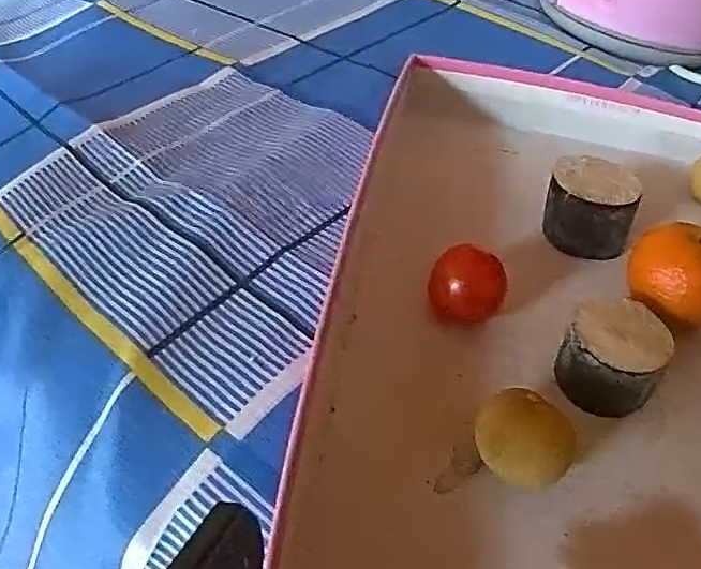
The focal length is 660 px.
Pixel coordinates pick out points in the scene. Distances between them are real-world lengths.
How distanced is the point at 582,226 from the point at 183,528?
0.166m

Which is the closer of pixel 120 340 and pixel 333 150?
pixel 120 340

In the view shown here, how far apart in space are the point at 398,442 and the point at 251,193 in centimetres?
12.2

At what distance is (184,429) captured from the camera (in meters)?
0.187

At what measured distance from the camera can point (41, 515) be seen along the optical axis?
191mm

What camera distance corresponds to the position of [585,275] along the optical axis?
0.227m

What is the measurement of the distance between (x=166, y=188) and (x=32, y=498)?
0.422 ft

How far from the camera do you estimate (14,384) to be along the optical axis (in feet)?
0.685

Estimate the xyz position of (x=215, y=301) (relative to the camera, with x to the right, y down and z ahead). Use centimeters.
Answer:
(-4.5, 0.5, 21.8)

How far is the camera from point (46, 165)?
0.896ft

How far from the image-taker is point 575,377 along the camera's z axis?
18.3cm

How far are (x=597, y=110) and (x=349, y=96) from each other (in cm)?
11.9

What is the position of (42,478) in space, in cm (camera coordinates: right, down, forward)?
(-10.4, 6.0, 19.4)

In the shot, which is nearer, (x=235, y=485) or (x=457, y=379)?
(x=235, y=485)

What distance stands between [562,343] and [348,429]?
0.068 m

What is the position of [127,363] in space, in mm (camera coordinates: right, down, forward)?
(-72, 24, 200)

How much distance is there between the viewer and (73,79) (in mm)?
332

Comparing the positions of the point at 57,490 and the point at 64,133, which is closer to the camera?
the point at 57,490

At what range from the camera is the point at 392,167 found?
25.5cm

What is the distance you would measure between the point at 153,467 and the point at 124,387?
0.094 feet

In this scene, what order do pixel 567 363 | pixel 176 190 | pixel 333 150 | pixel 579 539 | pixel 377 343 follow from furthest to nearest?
pixel 333 150 → pixel 176 190 → pixel 377 343 → pixel 567 363 → pixel 579 539

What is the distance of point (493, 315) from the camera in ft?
0.700

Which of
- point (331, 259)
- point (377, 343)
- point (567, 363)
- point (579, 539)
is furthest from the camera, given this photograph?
point (331, 259)
